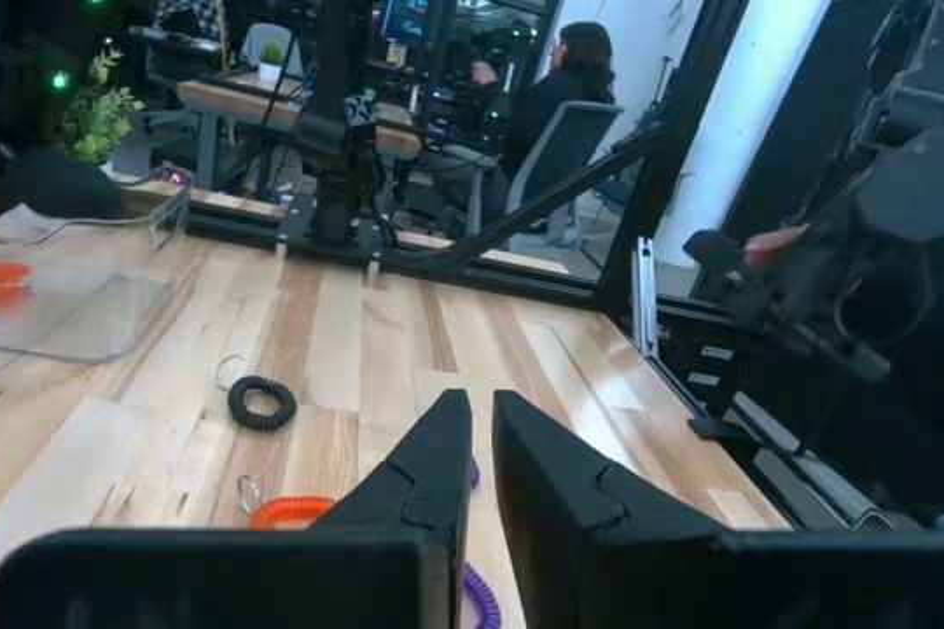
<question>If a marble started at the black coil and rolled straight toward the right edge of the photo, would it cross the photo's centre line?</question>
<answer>yes</answer>
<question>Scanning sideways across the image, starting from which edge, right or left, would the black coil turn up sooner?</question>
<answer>left</answer>
